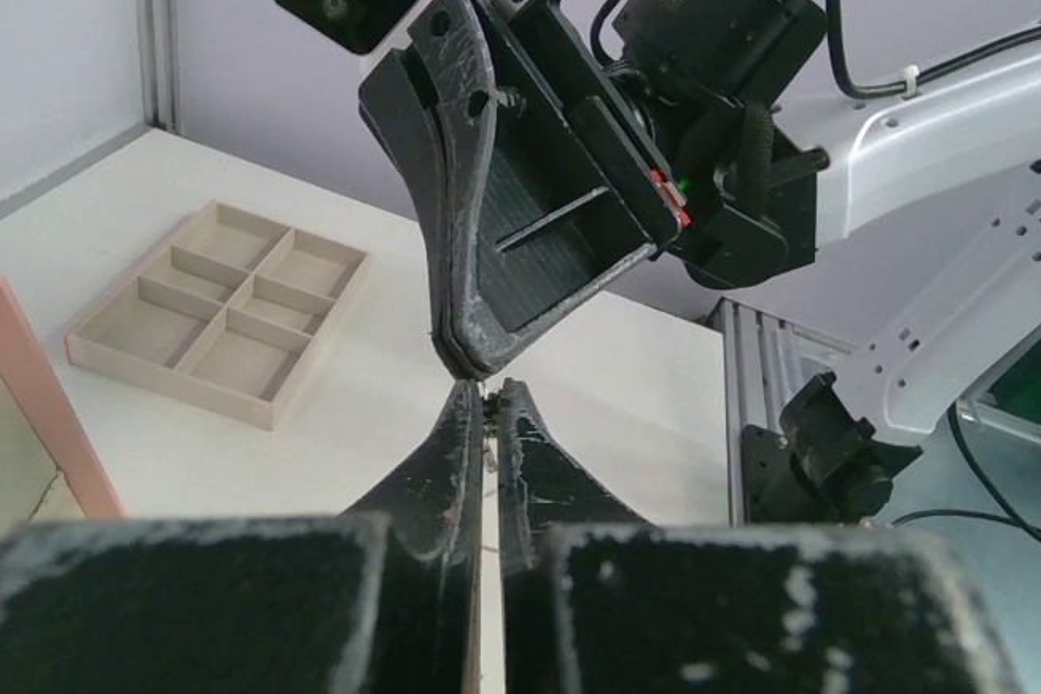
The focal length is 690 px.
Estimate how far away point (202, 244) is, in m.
0.648
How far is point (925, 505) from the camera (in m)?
0.649
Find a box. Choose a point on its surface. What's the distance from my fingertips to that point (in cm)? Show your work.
Where the fingertips would meet: at (493, 396), depth ≈ 14.9 cm
Box: at (207, 328), depth ≈ 55.0 cm
Forward = object depth − fingertip depth = 55.0 − 14.9 = 40.1 cm
Right of the fingertips ≈ -23.4 cm
Down from the fingertips ≈ -0.6 cm
Distance = √(forward² + right² + down²) = √(40.1² + (-23.4)² + (-0.6)²) = 46.4 cm
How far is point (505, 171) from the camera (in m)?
0.195
